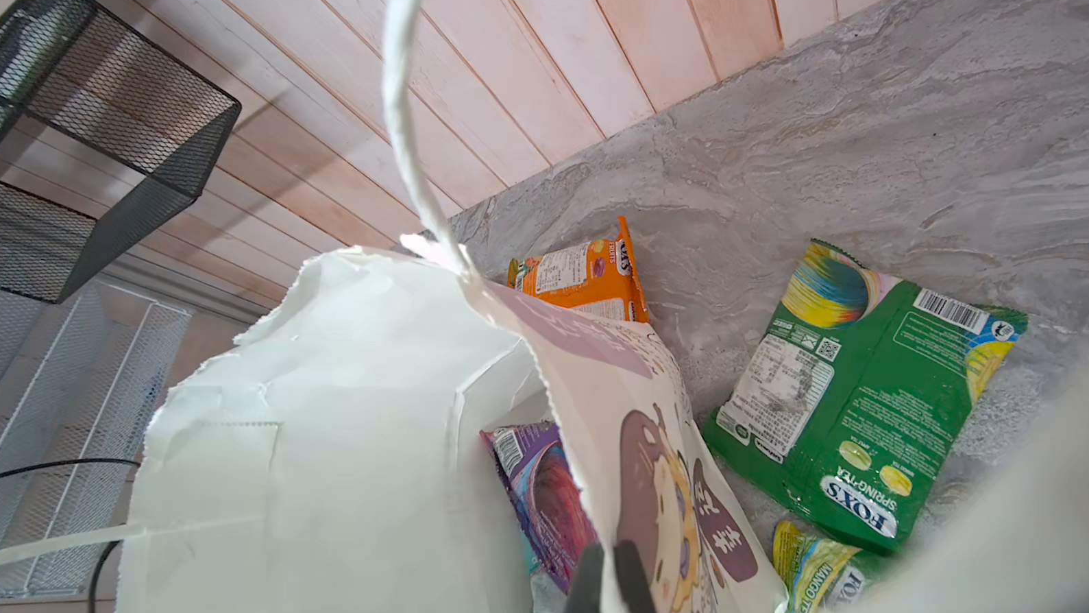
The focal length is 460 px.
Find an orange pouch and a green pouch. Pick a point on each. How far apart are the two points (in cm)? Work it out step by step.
Orange pouch: pixel (586, 277), depth: about 43.1 cm
Green pouch: pixel (837, 426), depth: about 29.4 cm
Gap across the image: about 19.5 cm
Depth gap = 43.1 - 29.4 = 13.7 cm
Total distance = sqrt(gap across the image^2 + depth gap^2) = sqrt(19.5^2 + 13.7^2) = 23.8 cm
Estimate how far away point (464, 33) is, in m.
0.44
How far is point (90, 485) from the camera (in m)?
0.56
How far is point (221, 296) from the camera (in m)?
0.76
